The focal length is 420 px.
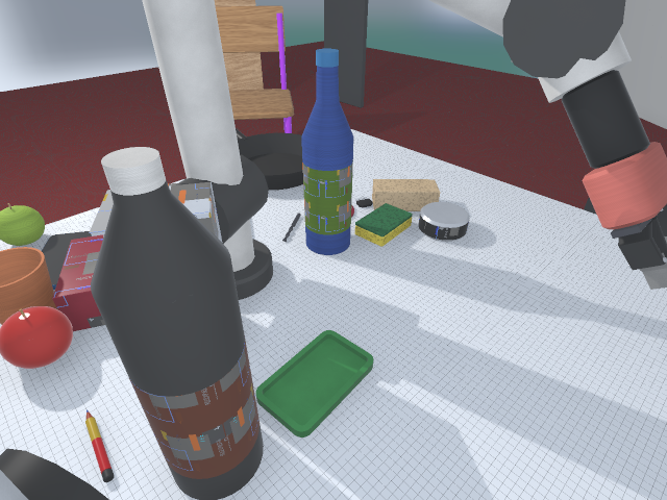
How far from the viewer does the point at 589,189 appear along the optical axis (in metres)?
0.376

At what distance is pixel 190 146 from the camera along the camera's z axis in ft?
1.586

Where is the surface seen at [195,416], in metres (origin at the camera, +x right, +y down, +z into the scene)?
(-0.101, 0.121, 0.303)

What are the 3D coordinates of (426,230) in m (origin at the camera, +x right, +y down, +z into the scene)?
(0.161, -0.033, 0.719)

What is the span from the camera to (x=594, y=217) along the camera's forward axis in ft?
2.574

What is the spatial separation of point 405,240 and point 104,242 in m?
0.541

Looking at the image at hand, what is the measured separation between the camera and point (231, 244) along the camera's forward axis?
564 millimetres

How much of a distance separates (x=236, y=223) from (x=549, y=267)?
1.602 ft

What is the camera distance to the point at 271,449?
16.34 inches

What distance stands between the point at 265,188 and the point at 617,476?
506 millimetres

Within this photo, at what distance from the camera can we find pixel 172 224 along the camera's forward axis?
0.243m

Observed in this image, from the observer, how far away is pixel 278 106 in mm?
1995

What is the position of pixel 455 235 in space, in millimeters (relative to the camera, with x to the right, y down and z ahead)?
(209, -24, 708)

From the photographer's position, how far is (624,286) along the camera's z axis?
62.0 cm

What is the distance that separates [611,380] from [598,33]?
374 millimetres

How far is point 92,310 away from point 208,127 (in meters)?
0.282

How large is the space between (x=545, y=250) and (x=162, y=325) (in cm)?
64.2

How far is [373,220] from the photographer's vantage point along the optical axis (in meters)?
0.722

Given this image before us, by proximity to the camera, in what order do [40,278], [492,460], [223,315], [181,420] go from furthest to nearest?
[40,278] > [492,460] > [181,420] > [223,315]

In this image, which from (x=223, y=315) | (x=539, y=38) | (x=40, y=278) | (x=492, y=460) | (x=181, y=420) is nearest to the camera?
(x=223, y=315)

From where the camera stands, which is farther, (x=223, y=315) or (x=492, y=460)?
(x=492, y=460)

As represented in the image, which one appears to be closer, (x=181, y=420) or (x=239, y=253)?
(x=181, y=420)

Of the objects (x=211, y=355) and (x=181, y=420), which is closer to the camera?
(x=211, y=355)
